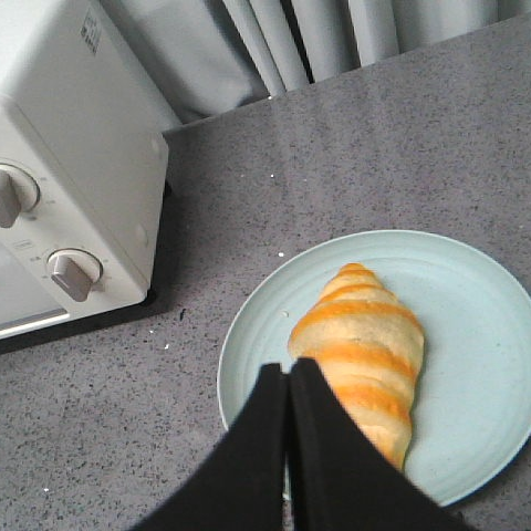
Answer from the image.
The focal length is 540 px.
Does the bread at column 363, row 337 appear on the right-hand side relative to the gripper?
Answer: yes
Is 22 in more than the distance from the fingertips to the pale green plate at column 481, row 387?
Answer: yes
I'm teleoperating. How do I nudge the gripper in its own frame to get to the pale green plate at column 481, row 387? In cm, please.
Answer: Move 11 cm right, 11 cm down and 17 cm forward.
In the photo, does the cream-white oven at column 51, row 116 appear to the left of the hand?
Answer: yes
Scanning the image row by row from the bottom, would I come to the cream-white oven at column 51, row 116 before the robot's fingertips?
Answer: No.
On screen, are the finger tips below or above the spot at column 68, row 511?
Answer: In the image, the finger tips are above the spot at column 68, row 511.
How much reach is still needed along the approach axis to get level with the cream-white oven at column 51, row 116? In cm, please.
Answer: I'd say 26 cm.
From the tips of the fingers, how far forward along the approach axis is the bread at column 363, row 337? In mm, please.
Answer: 179 mm ahead.
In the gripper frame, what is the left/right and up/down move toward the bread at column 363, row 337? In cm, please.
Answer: The in-plane displacement from the gripper axis to the bread at column 363, row 337 amounts to 4 cm right and 9 cm down.
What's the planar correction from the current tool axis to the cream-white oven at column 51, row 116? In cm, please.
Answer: To center the cream-white oven at column 51, row 116 on the tool axis, the gripper moves 15 cm left and 3 cm up.
